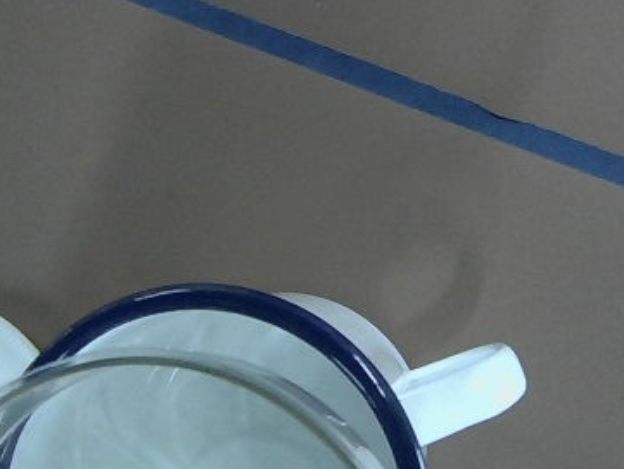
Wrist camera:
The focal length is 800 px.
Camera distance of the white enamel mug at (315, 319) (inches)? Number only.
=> 8
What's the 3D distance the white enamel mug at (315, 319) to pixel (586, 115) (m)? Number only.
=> 0.14
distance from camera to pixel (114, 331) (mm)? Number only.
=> 203
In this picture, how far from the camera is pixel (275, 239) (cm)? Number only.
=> 29
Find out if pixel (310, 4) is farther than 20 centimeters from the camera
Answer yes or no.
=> Yes
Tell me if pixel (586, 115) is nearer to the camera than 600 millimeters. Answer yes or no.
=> Yes
